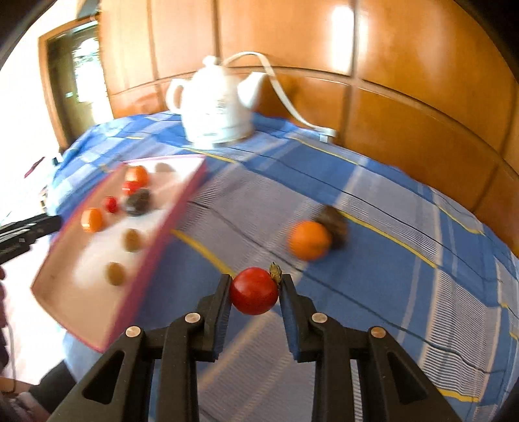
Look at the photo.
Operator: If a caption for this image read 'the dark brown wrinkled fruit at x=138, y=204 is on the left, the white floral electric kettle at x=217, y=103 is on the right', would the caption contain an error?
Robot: No
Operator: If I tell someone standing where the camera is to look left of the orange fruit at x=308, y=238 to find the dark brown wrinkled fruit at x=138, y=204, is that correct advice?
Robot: Yes
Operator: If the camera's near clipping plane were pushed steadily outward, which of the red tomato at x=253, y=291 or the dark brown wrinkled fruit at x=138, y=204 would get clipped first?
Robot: The red tomato
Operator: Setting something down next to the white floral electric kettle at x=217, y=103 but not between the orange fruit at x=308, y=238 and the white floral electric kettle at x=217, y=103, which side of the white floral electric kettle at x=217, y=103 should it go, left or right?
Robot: Left
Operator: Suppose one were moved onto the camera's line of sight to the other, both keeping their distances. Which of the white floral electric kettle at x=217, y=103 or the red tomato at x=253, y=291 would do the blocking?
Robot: The red tomato
